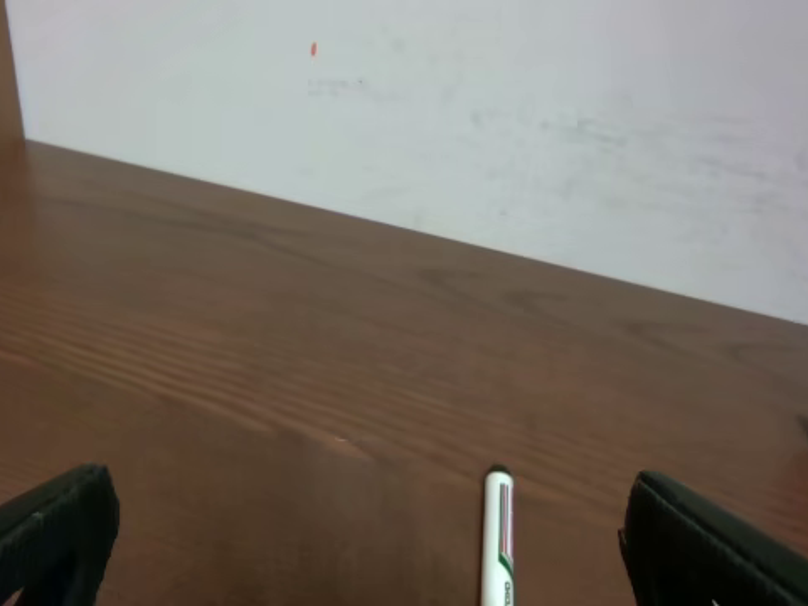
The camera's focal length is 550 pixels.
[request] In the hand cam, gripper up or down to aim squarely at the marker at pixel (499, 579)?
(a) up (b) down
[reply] (b)
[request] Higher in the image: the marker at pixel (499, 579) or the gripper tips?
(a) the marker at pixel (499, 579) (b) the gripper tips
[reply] (b)
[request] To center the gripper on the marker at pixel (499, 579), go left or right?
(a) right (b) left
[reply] (a)
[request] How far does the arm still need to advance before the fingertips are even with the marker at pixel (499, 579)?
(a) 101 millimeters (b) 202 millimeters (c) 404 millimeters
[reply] (a)
